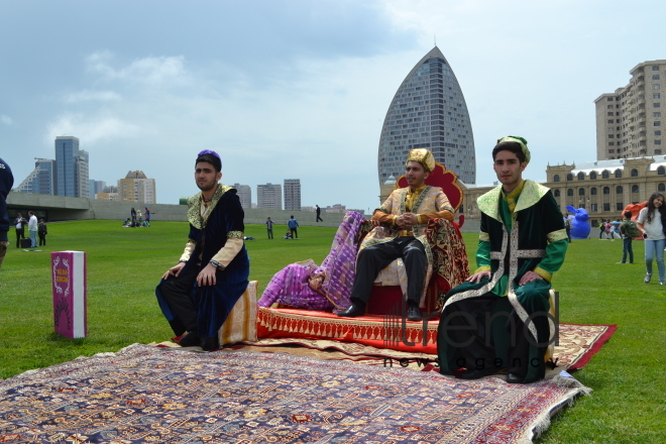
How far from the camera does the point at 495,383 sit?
4.05m

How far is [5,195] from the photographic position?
646cm

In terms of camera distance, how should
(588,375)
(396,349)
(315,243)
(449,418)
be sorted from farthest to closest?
(315,243), (396,349), (588,375), (449,418)

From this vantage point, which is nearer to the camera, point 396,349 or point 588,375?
point 588,375

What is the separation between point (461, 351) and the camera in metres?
4.47

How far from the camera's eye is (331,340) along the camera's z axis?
18.7 feet

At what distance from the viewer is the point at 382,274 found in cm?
617

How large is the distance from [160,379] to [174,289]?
1647 mm

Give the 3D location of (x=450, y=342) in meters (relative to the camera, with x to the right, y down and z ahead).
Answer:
(0.88, 0.91, 4.43)

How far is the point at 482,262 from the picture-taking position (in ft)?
15.9

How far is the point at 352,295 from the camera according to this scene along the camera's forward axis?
6.02m

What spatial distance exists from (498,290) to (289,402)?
1922 mm

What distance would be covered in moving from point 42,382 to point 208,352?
61.1 inches

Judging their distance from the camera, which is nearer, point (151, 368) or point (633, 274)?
point (151, 368)

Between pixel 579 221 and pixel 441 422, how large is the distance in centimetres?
4067

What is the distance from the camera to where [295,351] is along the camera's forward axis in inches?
204

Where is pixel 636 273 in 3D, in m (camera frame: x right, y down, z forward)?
(6.80, 1.17, 13.21)

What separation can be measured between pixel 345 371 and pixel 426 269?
6.53ft

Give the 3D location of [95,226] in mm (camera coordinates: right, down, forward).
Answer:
(-17355, 332, 43031)

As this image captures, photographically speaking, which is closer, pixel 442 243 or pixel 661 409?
pixel 661 409

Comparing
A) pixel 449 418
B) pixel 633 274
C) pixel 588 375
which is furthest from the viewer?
pixel 633 274

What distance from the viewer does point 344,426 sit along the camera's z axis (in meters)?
3.05

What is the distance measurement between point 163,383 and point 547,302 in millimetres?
2749
